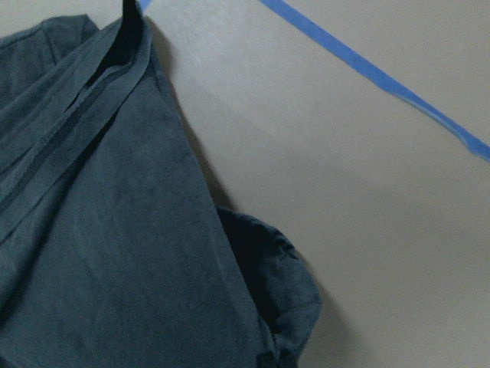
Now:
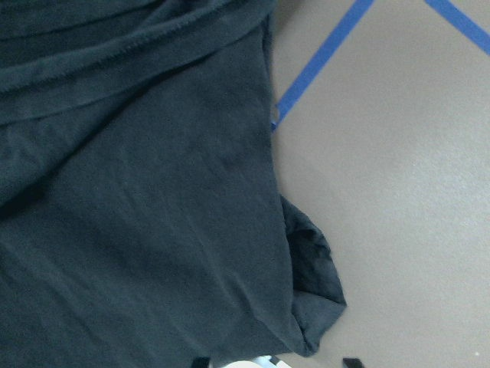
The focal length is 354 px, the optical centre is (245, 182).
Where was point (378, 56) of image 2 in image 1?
out of view
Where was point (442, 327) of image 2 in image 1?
out of view
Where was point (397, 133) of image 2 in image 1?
out of view
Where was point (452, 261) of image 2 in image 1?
out of view
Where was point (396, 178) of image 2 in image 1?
out of view
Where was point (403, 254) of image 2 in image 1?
out of view
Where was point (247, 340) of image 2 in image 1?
out of view
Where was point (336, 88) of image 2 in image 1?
out of view
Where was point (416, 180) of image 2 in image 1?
out of view
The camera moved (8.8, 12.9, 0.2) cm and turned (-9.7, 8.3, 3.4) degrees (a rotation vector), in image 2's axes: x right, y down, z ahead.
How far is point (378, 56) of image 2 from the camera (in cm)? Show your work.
In image 1: out of view, so can't triangulate
Estimated depth ~ 23.8 cm
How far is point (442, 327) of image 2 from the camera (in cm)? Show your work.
In image 1: out of view, so can't triangulate
Estimated depth ~ 25.6 cm
